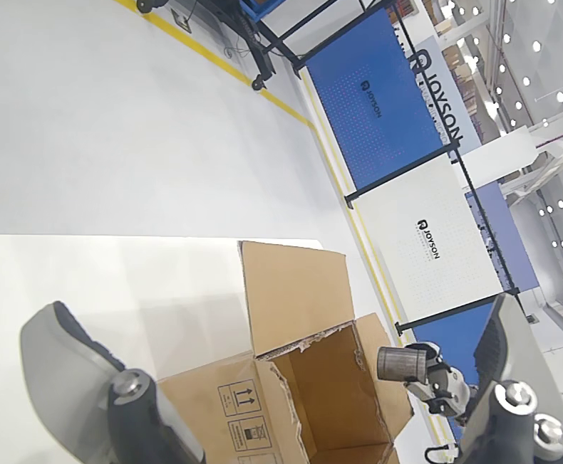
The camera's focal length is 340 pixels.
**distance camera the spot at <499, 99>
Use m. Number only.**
5.762

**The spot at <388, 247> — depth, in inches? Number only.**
124.9

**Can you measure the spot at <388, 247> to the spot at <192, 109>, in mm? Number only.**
2070

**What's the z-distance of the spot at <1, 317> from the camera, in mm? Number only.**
324

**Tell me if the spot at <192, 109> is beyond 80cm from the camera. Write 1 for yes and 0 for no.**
1

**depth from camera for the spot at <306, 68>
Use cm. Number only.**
364.8

